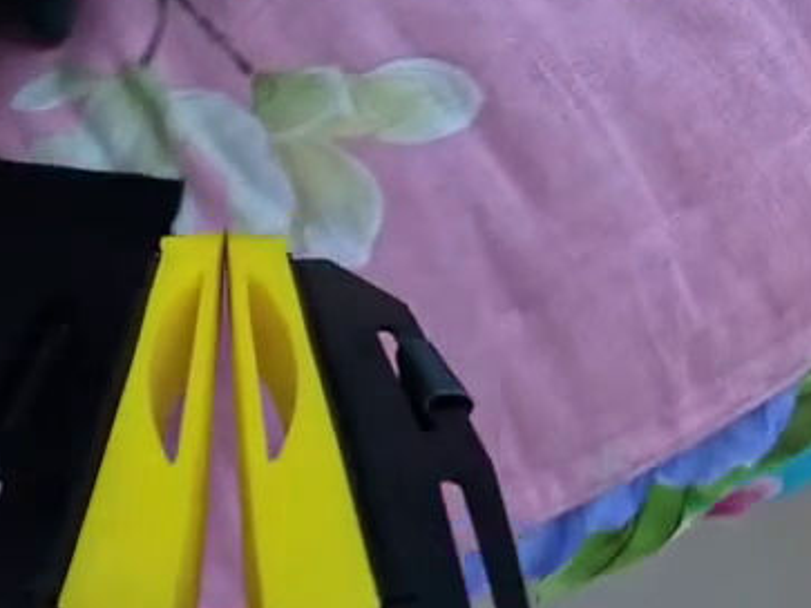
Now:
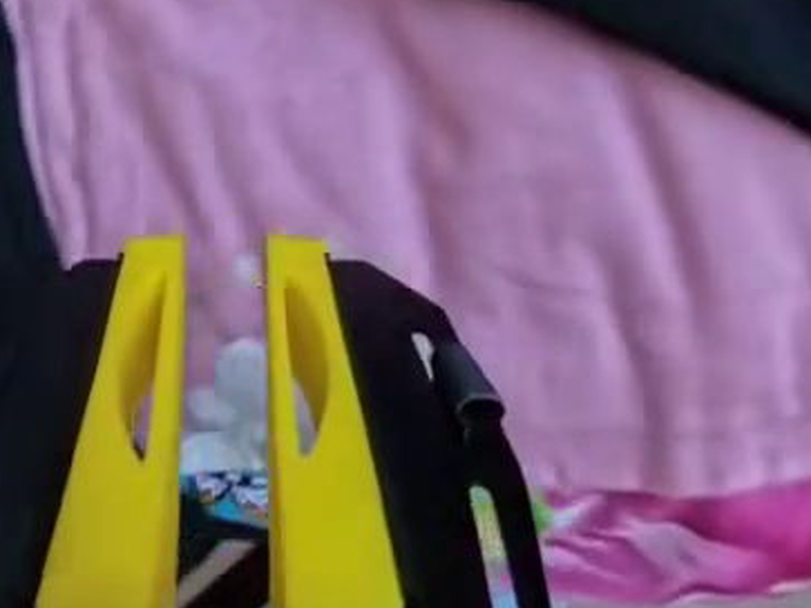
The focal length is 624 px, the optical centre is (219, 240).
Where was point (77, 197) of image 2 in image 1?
out of view
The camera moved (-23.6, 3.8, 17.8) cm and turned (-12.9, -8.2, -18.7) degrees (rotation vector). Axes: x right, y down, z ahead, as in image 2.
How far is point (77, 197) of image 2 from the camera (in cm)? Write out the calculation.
Match in image 1: out of view, so can't triangulate
Depth ≈ 30.1 cm
